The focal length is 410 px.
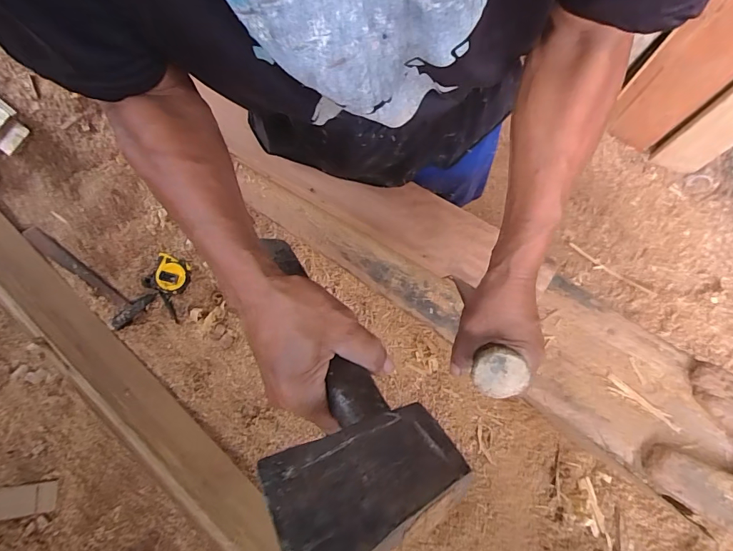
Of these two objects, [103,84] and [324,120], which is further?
[324,120]

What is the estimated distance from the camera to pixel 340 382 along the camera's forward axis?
28.7 cm

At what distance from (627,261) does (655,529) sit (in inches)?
28.80

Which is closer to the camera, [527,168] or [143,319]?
[527,168]

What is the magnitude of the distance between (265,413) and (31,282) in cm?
48.3

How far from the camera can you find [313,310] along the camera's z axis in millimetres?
286

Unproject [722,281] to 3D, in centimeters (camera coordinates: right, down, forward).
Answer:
(113.1, 1.7, 131.8)

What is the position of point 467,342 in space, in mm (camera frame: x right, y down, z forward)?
(99, 66, 404)

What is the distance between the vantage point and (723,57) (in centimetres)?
102.9

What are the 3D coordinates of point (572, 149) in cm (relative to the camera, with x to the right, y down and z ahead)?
(18.4, -11.3, 36.4)

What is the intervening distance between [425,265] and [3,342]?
2.458 feet

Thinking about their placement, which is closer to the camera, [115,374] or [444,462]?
[444,462]

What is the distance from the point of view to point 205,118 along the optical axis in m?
0.36

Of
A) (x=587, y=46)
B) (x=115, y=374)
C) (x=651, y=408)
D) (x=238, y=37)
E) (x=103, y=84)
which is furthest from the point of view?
(x=115, y=374)

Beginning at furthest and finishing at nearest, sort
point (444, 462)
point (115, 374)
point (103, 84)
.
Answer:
point (115, 374) > point (103, 84) > point (444, 462)

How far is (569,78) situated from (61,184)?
3.117ft

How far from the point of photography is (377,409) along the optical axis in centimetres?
27.2

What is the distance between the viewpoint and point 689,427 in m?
0.59

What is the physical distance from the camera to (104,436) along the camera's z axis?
0.69m

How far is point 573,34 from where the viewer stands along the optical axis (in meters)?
0.33

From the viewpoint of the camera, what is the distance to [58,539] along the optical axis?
650 millimetres

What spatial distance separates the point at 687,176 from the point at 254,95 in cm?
153.4

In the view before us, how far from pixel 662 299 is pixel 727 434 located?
84.6 cm
